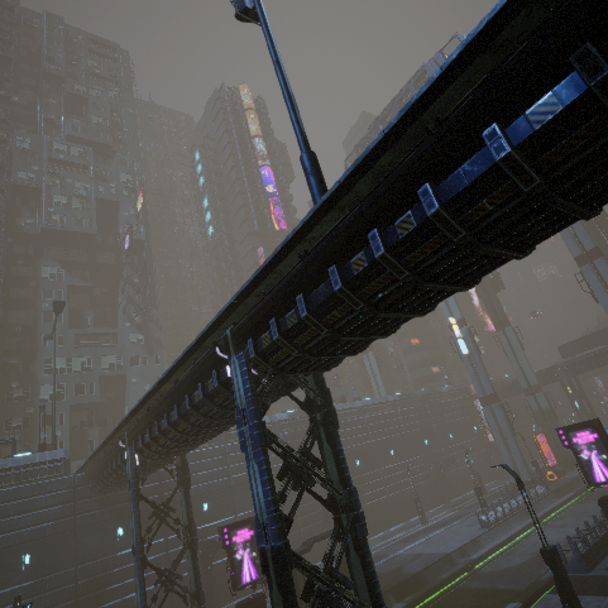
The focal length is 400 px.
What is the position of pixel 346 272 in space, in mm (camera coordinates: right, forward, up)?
(916, 8427, 673)

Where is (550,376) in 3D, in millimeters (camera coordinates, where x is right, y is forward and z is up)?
(34583, 55218, -10027)

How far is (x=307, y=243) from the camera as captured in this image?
30.6 feet

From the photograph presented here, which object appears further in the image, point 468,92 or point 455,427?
point 455,427

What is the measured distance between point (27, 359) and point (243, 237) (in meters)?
36.0

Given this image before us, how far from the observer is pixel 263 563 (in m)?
10.6

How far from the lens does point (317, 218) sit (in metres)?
8.47

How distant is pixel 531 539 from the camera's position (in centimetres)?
2970

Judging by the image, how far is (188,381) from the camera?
14.9 m

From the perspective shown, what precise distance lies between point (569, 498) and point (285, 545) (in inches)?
1453

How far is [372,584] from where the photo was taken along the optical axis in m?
11.1

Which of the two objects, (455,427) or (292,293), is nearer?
(292,293)

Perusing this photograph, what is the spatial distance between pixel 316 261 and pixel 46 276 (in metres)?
52.5

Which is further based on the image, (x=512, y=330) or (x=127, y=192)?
(x=127, y=192)

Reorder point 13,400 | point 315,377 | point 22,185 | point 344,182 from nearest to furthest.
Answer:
point 344,182
point 315,377
point 13,400
point 22,185

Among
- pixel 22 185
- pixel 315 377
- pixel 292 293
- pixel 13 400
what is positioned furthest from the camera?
pixel 22 185

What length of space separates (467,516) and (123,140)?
7066 centimetres

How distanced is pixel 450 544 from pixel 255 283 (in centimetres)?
3005

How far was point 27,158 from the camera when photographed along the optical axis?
53213mm

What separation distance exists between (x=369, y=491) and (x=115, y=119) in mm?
67923

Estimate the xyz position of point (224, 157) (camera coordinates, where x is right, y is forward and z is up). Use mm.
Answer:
(-15098, 77685, 28202)

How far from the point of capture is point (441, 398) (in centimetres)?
5900

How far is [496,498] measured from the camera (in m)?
42.9
